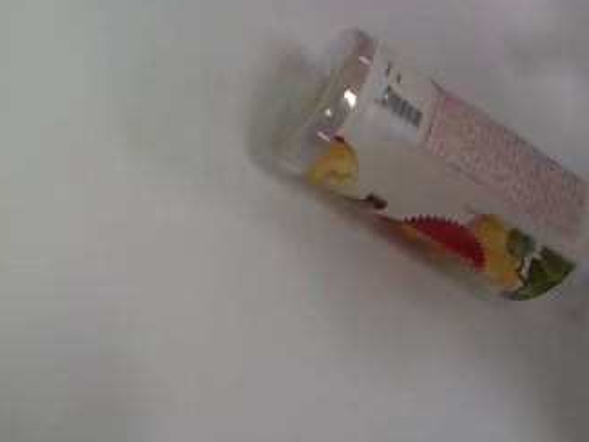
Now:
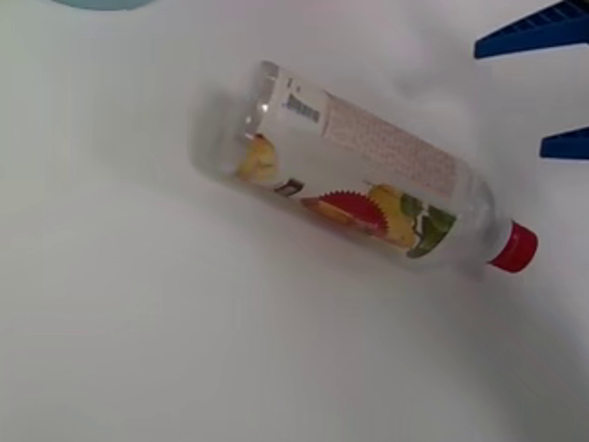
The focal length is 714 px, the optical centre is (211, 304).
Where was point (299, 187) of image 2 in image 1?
[381, 205]
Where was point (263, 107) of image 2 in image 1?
[350, 99]
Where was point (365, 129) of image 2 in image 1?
[478, 138]
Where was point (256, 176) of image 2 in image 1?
[328, 183]
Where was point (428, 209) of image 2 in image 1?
[541, 251]
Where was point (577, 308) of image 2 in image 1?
out of view
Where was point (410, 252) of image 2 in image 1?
[507, 294]
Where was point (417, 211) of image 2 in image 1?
[527, 251]
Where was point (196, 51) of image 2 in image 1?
out of view
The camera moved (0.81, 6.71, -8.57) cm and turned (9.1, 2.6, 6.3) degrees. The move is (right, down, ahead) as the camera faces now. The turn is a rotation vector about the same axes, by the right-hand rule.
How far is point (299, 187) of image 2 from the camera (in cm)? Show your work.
Same point in image 1: (381, 205)
Lens distortion: small
Corrected for the turn = (381, 205) rotated by (-9.1, -2.6, -6.3) degrees = (340, 303)
Disparity in y = 303 - 187 = 116 px
Pixels from centre = 303 - 304 = -1 px
Depth = (focal length * move down - pixels from centre * move ahead) / disparity = (714 * 6.71 - (-1) * (-8.57)) / 116 = (4790.94 - 8.57) / 116 = 4782.37 / 116 = 41.2 cm
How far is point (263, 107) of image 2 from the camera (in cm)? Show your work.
Same point in image 1: (350, 99)
Lens distortion: small
Corrected for the turn = (350, 99) rotated by (-9.1, -2.6, -6.3) degrees = (296, 207)
Disparity in y = 207 - 107 = 100 px
Pixels from centre = 207 - 304 = -97 px
Depth = (focal length * move down - pixels from centre * move ahead) / disparity = (714 * 6.71 - (-97) * (-8.57)) / 100 = (4790.94 - 831.29) / 100 = 3959.65 / 100 = 39.6 cm
